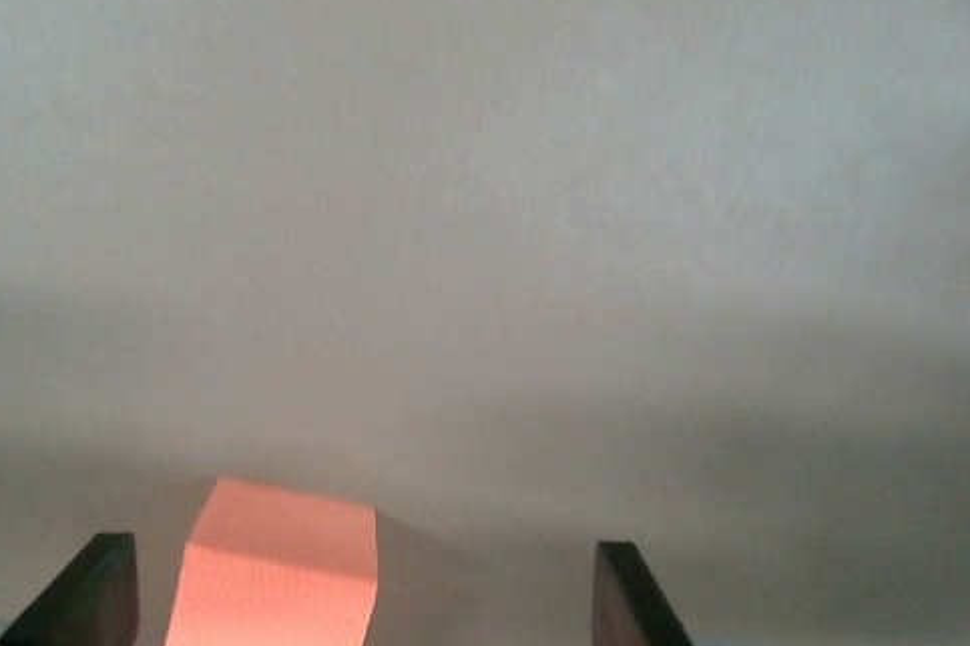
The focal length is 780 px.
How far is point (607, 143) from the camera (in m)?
0.291
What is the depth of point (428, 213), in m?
0.287
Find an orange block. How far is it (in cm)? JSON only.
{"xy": [278, 586], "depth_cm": 23.4}
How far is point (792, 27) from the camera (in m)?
0.293
